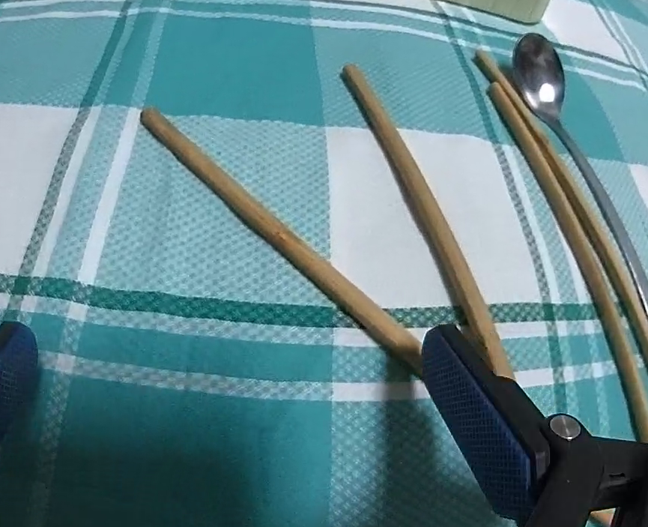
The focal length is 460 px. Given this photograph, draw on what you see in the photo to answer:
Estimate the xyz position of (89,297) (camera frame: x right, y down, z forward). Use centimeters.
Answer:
(-6.7, 1.2, 12.3)

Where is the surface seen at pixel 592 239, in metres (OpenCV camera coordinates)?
(0.114, -0.005, 0.171)

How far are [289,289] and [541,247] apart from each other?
0.321ft

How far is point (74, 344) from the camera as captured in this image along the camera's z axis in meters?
0.115

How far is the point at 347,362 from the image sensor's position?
13.1 centimetres

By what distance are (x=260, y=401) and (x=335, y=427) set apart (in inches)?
0.85

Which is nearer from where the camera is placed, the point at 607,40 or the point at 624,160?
the point at 624,160

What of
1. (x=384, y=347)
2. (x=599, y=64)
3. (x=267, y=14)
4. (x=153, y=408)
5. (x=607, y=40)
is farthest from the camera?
(x=607, y=40)

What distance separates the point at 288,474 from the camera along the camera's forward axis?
113 mm

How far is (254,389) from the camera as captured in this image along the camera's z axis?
12.2cm

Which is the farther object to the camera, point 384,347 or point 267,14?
point 267,14

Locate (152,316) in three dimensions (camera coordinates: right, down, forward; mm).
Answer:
(-48, 16, 124)

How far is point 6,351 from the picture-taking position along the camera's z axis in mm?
86

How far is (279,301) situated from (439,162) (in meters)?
0.086

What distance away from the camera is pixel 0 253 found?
0.398 feet

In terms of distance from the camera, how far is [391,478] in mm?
116

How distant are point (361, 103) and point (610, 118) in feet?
0.518

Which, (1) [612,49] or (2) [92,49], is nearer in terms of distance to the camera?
(2) [92,49]

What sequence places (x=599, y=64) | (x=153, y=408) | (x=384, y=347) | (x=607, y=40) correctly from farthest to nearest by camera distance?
(x=607, y=40) → (x=599, y=64) → (x=384, y=347) → (x=153, y=408)

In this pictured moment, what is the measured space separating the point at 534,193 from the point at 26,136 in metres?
0.204

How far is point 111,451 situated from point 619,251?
20.2 cm

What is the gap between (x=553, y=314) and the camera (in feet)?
0.493

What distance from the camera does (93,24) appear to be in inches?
7.12
